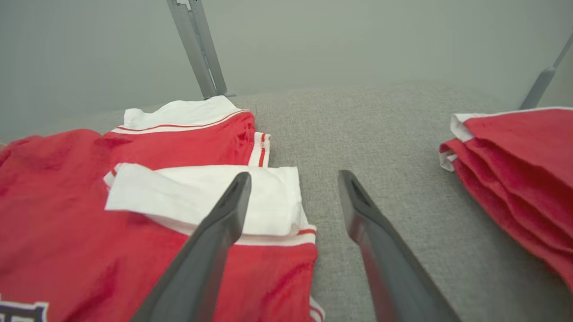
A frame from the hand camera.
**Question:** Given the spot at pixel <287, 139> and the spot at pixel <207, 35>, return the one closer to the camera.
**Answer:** the spot at pixel <287, 139>

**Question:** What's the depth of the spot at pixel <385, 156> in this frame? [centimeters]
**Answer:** about 19.6 centimeters

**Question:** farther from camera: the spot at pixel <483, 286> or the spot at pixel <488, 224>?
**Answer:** the spot at pixel <488, 224>

